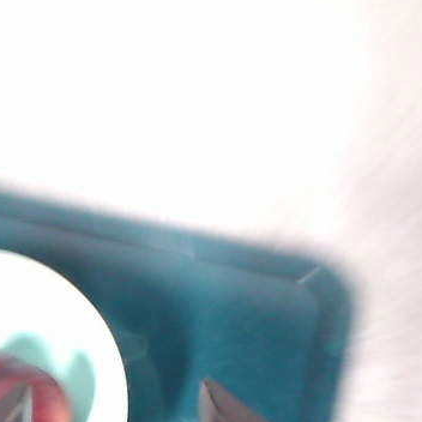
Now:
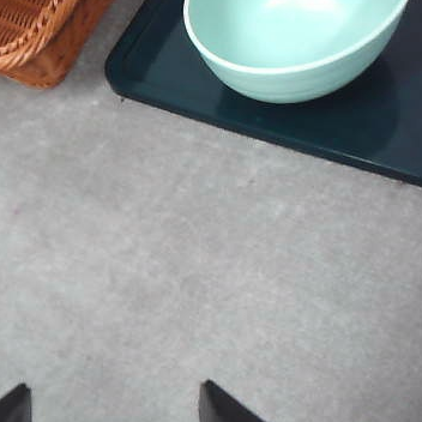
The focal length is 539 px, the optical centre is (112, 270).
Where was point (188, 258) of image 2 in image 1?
out of view
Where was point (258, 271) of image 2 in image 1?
out of view
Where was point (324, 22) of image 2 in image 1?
[51, 345]
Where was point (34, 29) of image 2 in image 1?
out of view
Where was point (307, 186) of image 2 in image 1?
out of view
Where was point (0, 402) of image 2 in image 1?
on the gripper
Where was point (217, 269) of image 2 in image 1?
out of view
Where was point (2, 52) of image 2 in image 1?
out of view
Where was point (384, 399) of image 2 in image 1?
out of view
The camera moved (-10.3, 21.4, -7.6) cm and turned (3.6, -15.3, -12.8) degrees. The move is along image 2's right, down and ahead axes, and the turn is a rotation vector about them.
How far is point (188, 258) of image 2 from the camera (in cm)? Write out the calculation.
Same point in image 1: out of view, so can't triangulate
Depth by eye ≈ 32.0 cm
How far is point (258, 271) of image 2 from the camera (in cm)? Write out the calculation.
Same point in image 1: out of view, so can't triangulate
Depth by eye ≈ 30.3 cm
